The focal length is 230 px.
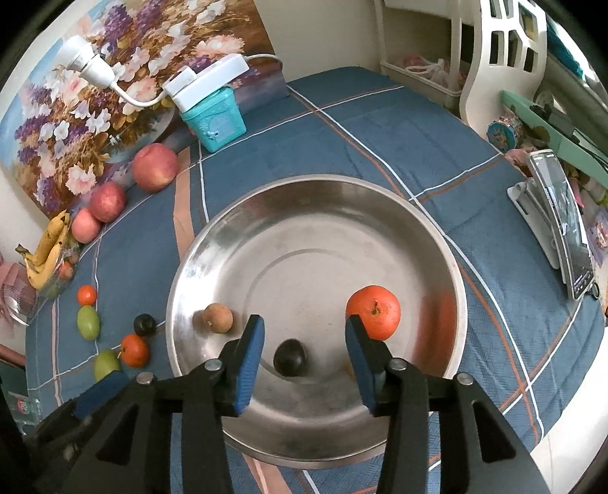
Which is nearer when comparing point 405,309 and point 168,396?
point 168,396

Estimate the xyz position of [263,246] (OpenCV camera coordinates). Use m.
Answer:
(-0.038, -0.013, 0.221)

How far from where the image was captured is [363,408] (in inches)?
5.64

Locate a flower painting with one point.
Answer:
[137, 67]

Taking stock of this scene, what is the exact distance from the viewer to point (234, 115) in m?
0.291

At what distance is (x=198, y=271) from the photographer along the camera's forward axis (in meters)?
0.202

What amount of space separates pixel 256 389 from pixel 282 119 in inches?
14.23

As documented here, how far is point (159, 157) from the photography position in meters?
0.276

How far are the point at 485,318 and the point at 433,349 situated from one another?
6.2 centimetres

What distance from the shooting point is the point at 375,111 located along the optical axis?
288 mm

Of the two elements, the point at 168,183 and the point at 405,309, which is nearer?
the point at 405,309

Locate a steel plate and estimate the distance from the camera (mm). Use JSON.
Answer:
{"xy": [265, 212], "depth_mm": 220}

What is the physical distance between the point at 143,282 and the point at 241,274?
14.3cm

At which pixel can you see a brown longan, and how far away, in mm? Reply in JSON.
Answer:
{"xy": [217, 317], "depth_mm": 179}

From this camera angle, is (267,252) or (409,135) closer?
(267,252)

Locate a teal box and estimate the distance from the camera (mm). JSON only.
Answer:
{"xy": [213, 117], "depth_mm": 273}

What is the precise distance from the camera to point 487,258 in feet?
0.550

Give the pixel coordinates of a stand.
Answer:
[535, 220]

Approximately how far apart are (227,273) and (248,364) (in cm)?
14.5

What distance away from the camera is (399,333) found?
16.2 cm

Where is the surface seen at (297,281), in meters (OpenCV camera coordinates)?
(-0.005, 0.018, 0.201)

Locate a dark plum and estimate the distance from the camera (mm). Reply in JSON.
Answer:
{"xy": [290, 357], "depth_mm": 158}

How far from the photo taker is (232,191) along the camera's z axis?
0.849ft
